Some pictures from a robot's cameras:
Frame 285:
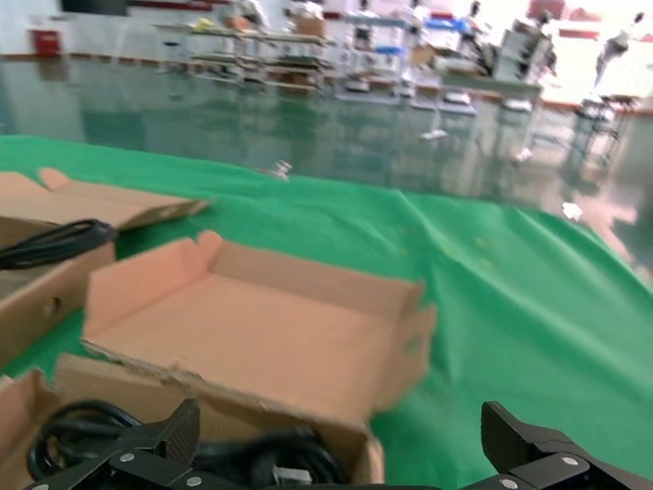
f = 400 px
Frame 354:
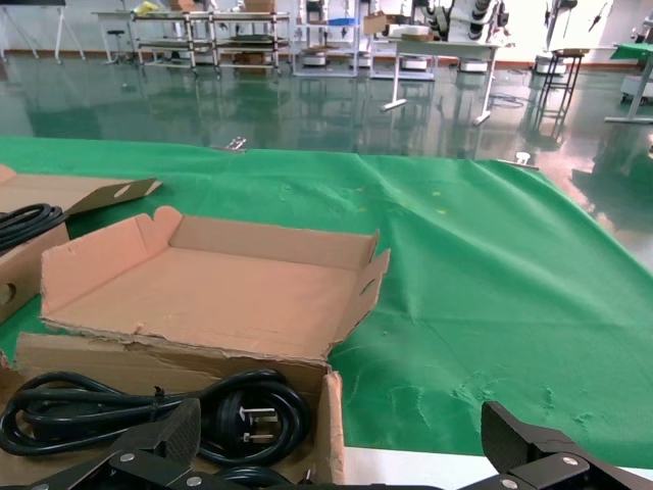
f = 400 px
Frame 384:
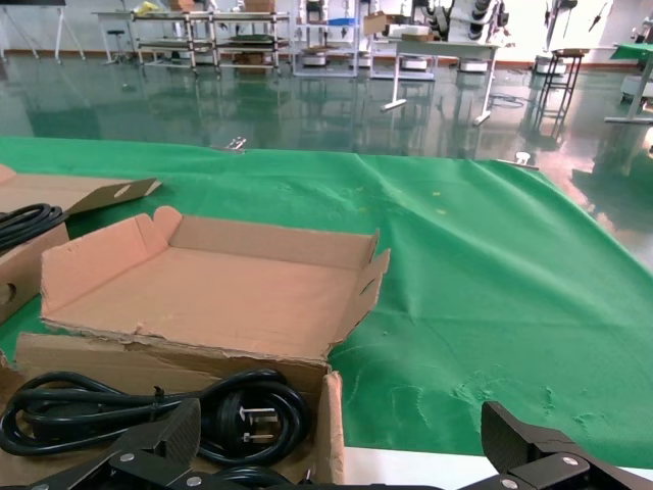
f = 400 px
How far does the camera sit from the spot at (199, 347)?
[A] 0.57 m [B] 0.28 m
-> B
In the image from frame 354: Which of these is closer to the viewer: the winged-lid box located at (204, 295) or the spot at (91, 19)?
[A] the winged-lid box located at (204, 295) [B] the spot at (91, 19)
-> A
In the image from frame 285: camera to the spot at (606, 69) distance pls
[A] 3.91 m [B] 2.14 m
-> A
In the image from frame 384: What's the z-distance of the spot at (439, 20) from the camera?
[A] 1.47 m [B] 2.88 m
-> B
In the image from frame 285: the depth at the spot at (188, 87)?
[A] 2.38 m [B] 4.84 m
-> B
